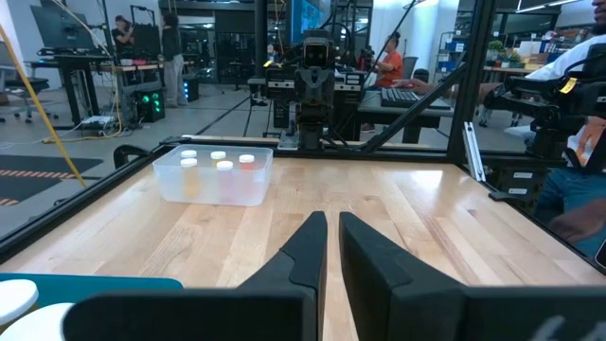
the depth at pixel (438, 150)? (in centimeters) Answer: Roughly 79.3 cm
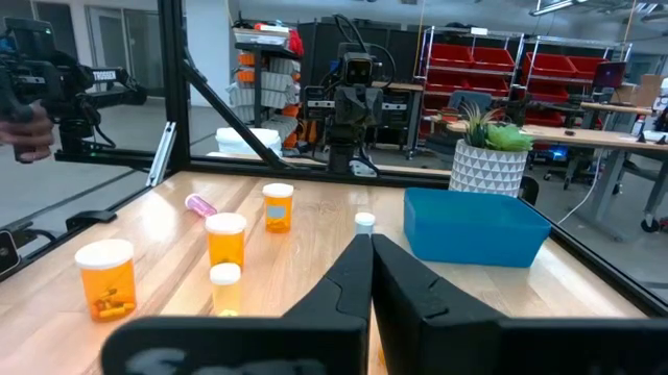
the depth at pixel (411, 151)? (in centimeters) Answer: Roughly 394.9 cm
